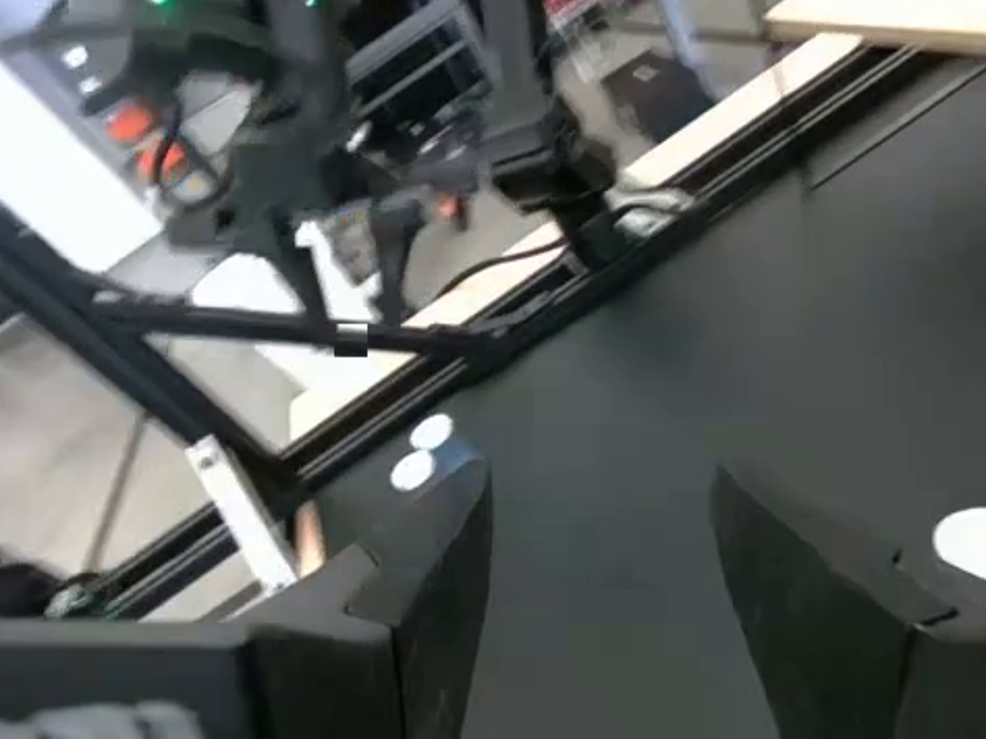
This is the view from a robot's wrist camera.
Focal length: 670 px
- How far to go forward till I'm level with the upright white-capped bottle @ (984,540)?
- 10.9 centimetres.
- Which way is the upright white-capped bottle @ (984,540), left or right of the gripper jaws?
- Right.
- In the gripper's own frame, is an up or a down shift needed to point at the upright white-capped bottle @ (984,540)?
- Down.
